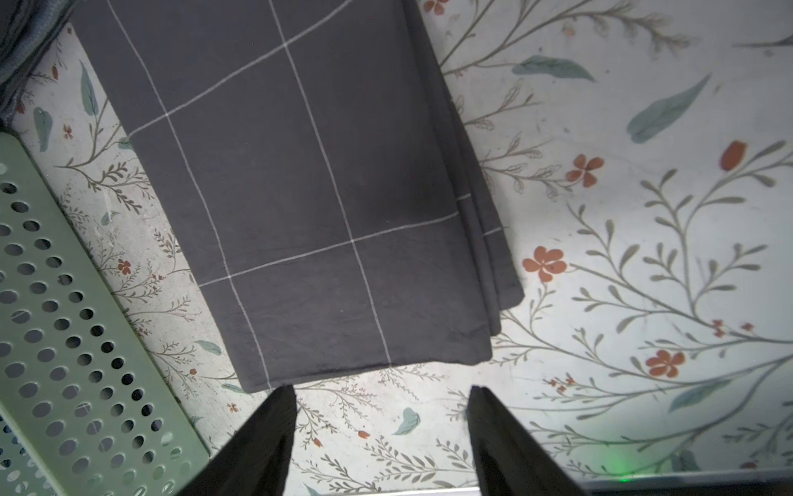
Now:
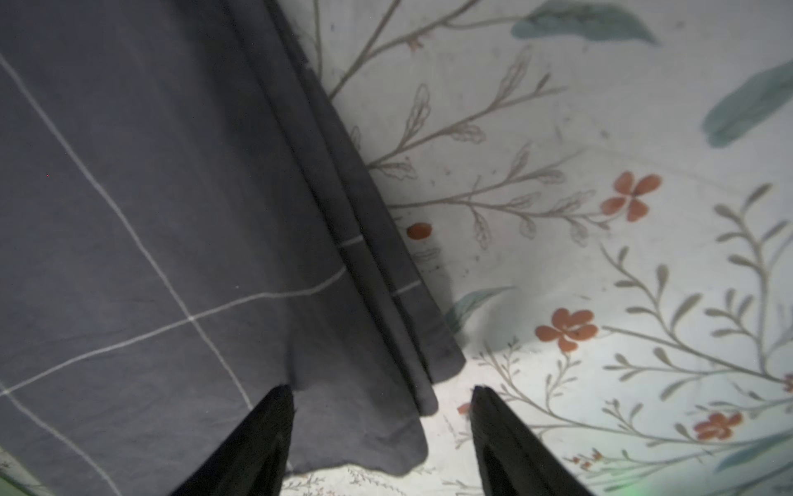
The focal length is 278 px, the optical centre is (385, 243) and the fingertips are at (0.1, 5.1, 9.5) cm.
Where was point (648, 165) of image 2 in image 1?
[594, 151]
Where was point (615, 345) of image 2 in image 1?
[579, 280]
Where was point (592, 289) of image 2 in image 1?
[561, 234]
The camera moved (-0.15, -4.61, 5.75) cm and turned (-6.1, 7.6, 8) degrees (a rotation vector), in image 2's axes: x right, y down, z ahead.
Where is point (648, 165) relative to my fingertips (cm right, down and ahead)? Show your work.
Match in image 1: (594, 151)
Lens distortion: small
Without the rotation = (594, 151) rotated by (6.1, -7.6, -8) degrees = (533, 101)
Disparity in x = 533 - 648 = -115 px
Pixels from centre = 533 - 385 = 148 px
Depth = (focal length * move right - pixels from centre * move ahead) / disparity = (278 * (-0.15) - 148 * 5.75) / (-115) = (-41.7 - 851) / (-115) = -892.7 / (-115) = 7.8 cm
Right of the camera ~ 7.4 cm
Down from the camera ~ -2.0 cm
Offset = (right, down, depth) - fingertips = (7.4, -2.0, 7.8) - (0.1, 5.1, 9.5) = (7.3, -7.1, -1.7) cm
Between the fingers? no
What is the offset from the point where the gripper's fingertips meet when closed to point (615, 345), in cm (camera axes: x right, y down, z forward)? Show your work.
Match in image 1: (579, 280)
Lens distortion: small
Without the rotation = (579, 280) rotated by (6.1, -7.6, -8) degrees = (529, 226)
Disparity in y = 226 - 345 = -119 px
Pixels from centre = 226 - 243 = -17 px
Depth = (focal length * move down - pixels from centre * move ahead) / disparity = (278 * (-4.61) - (-17) * 5.75) / (-119) = (-1281.58 - (-97.75)) / (-119) = -1183.83 / (-119) = 9.9 cm
Right of the camera ~ 8.2 cm
Down from the camera ~ 3.4 cm
Offset = (right, down, depth) - fingertips = (8.2, 3.4, 9.9) - (0.1, 5.1, 9.5) = (8.1, -1.7, 0.4) cm
Between the fingers? no
